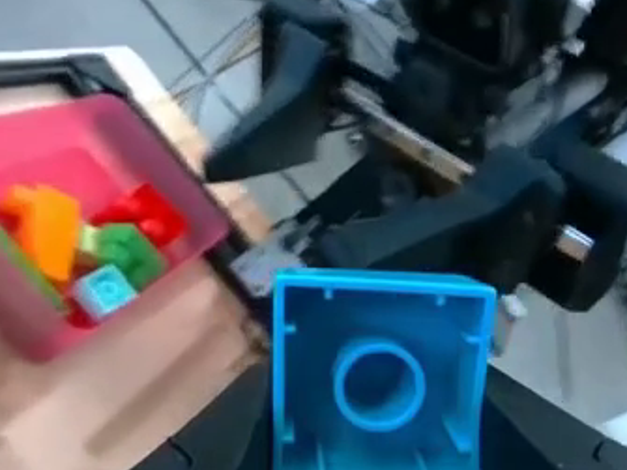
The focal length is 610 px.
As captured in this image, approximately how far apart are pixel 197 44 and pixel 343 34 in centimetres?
313.0

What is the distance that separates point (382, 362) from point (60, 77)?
678mm

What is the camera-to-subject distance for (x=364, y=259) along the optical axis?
0.199 metres

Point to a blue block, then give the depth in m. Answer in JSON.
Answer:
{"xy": [380, 384], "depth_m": 0.099}

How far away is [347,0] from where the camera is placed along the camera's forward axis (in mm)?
1267

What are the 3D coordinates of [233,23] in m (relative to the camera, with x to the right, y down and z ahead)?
(-0.482, -1.257, 3.717)

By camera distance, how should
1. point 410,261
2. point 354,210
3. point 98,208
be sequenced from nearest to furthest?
point 410,261, point 98,208, point 354,210

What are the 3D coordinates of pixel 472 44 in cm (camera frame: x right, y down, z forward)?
(6.1, -7.3, 23.8)

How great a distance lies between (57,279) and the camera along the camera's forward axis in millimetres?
479

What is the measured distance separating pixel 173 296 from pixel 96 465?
0.206 metres

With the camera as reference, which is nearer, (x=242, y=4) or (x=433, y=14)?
(x=433, y=14)

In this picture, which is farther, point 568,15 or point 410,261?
point 568,15

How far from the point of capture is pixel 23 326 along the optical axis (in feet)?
1.411

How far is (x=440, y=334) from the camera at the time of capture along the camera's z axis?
0.097 metres

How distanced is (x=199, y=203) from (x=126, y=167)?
0.333 feet

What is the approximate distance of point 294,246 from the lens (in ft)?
2.606

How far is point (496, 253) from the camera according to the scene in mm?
223

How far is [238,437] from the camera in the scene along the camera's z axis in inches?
2.90
